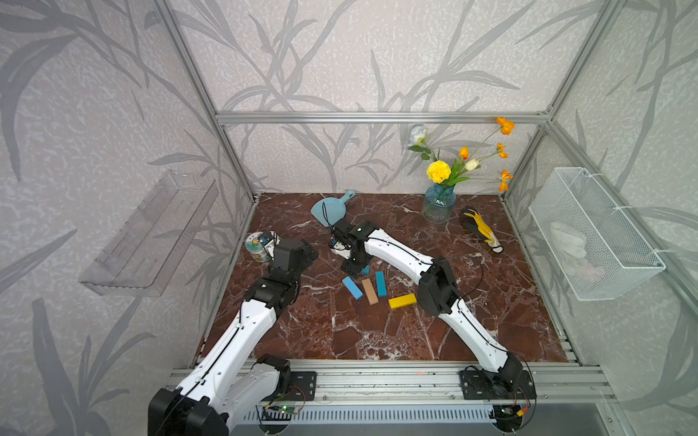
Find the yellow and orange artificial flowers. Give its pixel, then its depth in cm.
(445, 166), 88.7 cm
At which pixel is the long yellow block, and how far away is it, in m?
(395, 302), 0.911 m
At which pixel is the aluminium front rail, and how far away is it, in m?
(388, 383), 0.767 m
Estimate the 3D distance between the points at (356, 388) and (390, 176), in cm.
81.5
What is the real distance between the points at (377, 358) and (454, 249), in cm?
50.0
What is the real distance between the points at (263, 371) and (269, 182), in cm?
82.3
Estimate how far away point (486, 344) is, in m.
0.652
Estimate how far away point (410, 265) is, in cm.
63.9
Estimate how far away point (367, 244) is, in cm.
70.0
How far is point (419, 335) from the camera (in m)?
0.846
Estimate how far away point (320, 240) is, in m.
1.082
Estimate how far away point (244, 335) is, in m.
0.480
